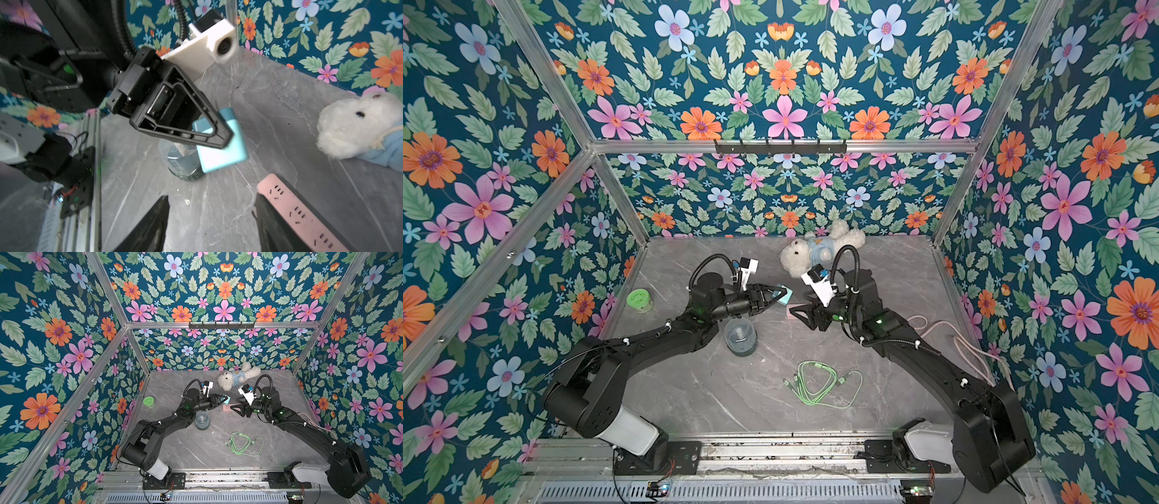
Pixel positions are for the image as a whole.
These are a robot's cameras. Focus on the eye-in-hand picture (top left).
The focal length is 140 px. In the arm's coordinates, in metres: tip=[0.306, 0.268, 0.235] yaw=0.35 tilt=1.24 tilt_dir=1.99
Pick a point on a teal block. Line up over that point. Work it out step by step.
Teal block: at (219, 157)
Going straight down, the gripper lands at: (232, 245)
Error right in the image ~ 0.010 m (as if seen from straight overhead; perspective puts the point's pixel left of the landing spot)
Error up in the image ~ 0.029 m
Image right, in the arm's axes = (cos(yaw), sin(yaw)) = (cos(0.35), sin(0.35)) = (0.939, 0.343)
Image up, in the arm's axes = (-sin(yaw), cos(yaw)) = (-0.343, 0.939)
Move = error right * image right + error up * image up = 0.010 * (0.939, 0.343) + 0.029 * (-0.343, 0.939) = (-0.001, 0.031) m
New position = tip + move = (0.306, 0.268) + (-0.001, 0.031) = (0.305, 0.299) m
Length of the move = sqrt((-0.001)**2 + 0.031**2) = 0.031 m
Lined up already (within 0.02 m)? 0.031 >= 0.02, so no
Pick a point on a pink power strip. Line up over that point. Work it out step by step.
Pink power strip: at (301, 216)
Going straight down, the gripper lands at: (232, 245)
Error right in the image ~ 0.119 m
Error up in the image ~ 0.032 m
Image right, in the arm's axes = (cos(yaw), sin(yaw)) = (cos(0.35), sin(0.35)) = (0.939, 0.343)
Image up, in the arm's axes = (-sin(yaw), cos(yaw)) = (-0.343, 0.939)
Move = error right * image right + error up * image up = 0.119 * (0.939, 0.343) + 0.032 * (-0.343, 0.939) = (0.101, 0.071) m
New position = tip + move = (0.306, 0.268) + (0.101, 0.071) = (0.407, 0.339) m
Length of the move = sqrt(0.101**2 + 0.071**2) = 0.123 m
Lined up already (within 0.02 m)? 0.123 >= 0.02, so no
